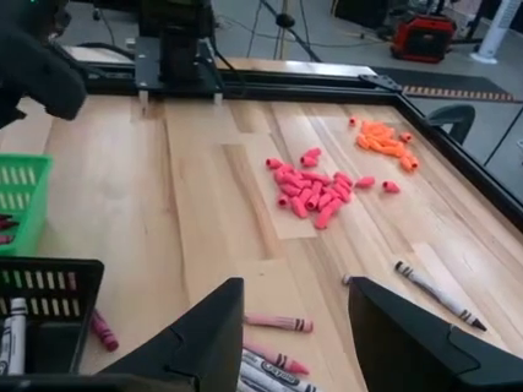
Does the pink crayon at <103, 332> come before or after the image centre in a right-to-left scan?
after
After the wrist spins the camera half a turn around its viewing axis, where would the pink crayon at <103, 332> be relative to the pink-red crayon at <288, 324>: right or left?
right
